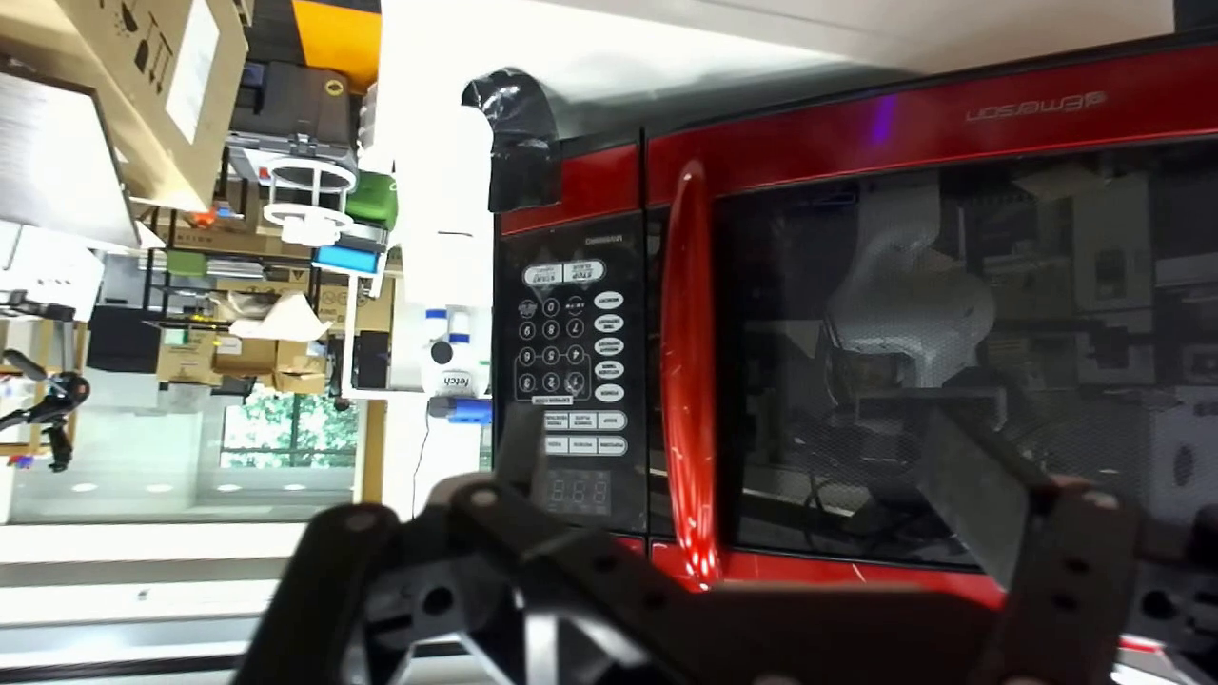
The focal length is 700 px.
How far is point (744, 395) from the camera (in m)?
0.367
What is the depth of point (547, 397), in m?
0.407
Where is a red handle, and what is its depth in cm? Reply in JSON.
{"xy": [689, 381], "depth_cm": 33.7}
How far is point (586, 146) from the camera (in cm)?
40.2
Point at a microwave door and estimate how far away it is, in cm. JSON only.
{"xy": [913, 332], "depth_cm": 33.2}
